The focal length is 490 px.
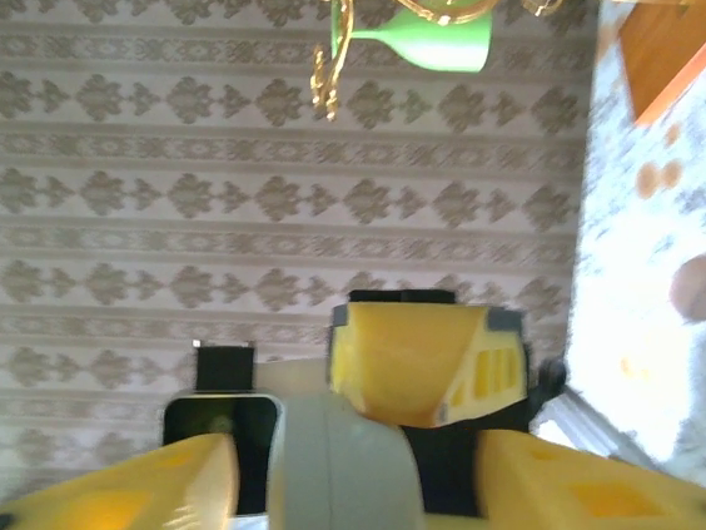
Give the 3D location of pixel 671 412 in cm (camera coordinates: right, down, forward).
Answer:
(30.0, 13.9, 45.5)

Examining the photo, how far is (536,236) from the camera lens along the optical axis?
0.75 meters

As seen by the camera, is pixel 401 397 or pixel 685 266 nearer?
pixel 401 397

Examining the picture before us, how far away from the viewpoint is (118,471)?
0.07 metres

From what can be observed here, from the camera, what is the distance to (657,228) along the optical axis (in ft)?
1.60

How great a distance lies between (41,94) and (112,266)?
27.7 cm

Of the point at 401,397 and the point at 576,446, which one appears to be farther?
the point at 576,446

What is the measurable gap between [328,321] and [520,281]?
30.4cm

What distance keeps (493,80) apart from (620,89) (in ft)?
0.63

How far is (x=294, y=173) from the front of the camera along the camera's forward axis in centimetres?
74.2

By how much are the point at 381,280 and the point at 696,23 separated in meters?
0.48

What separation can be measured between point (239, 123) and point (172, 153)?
0.11 m

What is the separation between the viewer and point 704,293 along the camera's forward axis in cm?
37.7

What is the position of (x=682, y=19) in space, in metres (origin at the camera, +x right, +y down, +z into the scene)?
(0.293, -0.218, 0.431)

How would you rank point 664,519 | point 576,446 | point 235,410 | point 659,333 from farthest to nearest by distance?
point 576,446
point 659,333
point 235,410
point 664,519

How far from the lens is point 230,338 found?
78.0cm

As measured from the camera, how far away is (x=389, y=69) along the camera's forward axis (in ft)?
2.36

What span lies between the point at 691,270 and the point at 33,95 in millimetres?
867

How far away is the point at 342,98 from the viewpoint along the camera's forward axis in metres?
0.72

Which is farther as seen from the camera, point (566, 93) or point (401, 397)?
point (566, 93)

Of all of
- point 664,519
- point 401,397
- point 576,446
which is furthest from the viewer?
point 576,446

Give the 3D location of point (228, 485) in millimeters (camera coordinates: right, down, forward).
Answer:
(-23, 40, 89)

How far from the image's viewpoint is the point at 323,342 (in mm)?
777
